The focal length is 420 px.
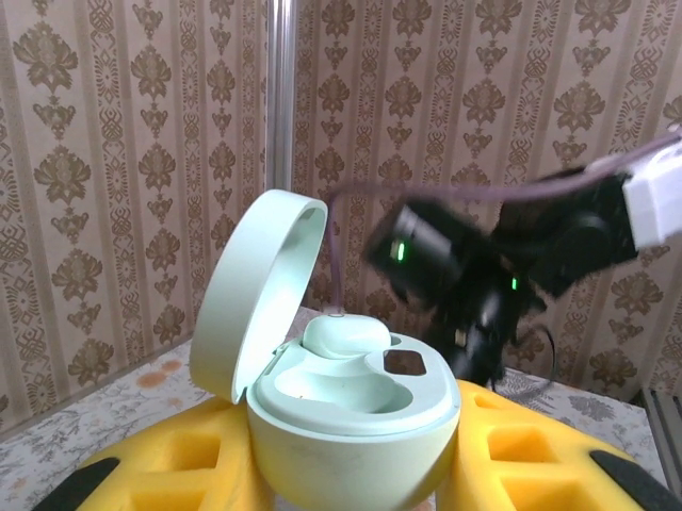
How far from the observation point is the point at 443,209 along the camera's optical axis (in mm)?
281

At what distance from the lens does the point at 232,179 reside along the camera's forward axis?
2.607 feet

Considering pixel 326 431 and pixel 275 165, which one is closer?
pixel 326 431

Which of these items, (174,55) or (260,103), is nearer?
(174,55)

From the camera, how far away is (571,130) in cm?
63.3

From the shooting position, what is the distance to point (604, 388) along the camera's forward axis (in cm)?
70.0

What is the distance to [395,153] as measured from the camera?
77.0 centimetres

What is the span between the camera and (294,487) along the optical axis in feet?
0.211

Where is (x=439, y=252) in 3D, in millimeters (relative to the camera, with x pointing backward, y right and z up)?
(-283, 65, 2)

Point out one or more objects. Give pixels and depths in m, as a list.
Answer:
- charging case (352, 421): 0.061 m

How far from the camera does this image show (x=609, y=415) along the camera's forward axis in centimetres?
60.1

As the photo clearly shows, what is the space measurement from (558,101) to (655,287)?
1.056ft

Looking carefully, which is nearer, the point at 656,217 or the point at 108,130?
the point at 656,217

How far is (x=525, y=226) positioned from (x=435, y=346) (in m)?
0.102

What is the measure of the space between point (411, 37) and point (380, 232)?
55.5cm

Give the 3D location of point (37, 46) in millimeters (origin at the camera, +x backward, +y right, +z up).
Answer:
(-469, -350, 239)

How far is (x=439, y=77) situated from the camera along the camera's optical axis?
2.308 feet

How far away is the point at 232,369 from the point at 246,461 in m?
0.014
